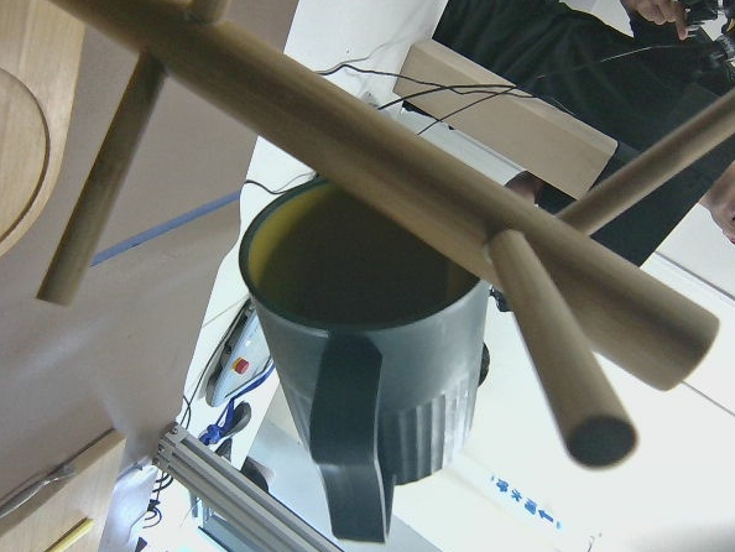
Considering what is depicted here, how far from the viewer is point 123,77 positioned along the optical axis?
0.332 meters

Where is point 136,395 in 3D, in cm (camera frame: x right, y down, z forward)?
(-24.1, 12.5, 60.1)

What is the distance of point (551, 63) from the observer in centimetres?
126.5

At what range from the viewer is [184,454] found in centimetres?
73.1

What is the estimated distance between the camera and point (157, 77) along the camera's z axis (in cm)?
17.6

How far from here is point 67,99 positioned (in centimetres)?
29.8

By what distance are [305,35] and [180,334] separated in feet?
1.257

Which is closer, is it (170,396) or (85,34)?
(85,34)

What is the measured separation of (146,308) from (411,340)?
1.358 feet

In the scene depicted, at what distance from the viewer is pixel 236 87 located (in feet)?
0.547

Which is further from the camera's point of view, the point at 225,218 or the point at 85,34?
the point at 225,218

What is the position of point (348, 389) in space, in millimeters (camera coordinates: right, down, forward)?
(-5, 28, 145)

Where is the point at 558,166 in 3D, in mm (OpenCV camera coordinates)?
(332, -190, 1000)

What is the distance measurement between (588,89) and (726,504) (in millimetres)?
2260

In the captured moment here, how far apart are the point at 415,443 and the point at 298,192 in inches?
3.49

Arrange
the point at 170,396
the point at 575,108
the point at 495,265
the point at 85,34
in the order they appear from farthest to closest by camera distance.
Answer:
the point at 575,108 → the point at 170,396 → the point at 85,34 → the point at 495,265

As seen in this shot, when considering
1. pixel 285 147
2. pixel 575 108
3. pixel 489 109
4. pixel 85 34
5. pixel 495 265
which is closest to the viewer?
pixel 495 265

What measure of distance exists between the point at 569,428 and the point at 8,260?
13.88 inches

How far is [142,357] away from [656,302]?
0.519 meters

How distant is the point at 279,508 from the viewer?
0.715 metres

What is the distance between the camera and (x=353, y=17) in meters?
0.770

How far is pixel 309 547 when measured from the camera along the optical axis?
68.6 centimetres

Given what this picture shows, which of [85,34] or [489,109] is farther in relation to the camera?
[489,109]
